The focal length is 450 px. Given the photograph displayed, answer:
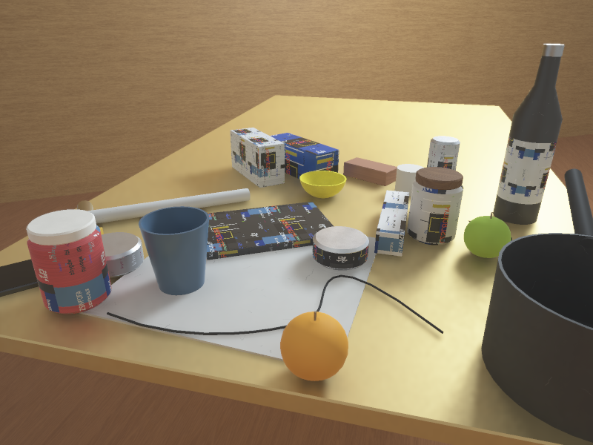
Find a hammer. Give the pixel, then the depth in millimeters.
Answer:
[152,206], 829 millimeters

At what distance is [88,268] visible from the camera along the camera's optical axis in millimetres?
549

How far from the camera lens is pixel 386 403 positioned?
1.447 ft

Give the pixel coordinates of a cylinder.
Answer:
(405, 177)

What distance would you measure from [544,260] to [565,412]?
0.189 meters

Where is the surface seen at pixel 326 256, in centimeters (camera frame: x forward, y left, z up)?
(65.7, -4.4, -5.0)

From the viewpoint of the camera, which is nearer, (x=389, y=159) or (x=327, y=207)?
(x=327, y=207)

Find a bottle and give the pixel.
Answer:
[531,145]

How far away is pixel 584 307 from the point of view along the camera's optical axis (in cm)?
54.8

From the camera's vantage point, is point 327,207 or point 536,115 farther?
point 327,207

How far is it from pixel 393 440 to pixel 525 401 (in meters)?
0.907

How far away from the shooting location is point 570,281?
1.781 feet

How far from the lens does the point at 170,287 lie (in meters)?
0.595

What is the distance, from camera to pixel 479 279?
647 mm

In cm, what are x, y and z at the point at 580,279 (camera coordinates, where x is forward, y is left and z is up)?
(53.9, -33.8, -6.9)

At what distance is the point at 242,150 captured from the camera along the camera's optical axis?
1025 mm

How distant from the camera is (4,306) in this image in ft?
1.909

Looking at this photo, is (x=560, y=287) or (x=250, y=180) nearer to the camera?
(x=560, y=287)

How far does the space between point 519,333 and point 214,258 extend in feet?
1.415

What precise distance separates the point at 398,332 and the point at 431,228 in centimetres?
24.2

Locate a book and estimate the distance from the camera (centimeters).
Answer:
[263, 229], 75.9 centimeters
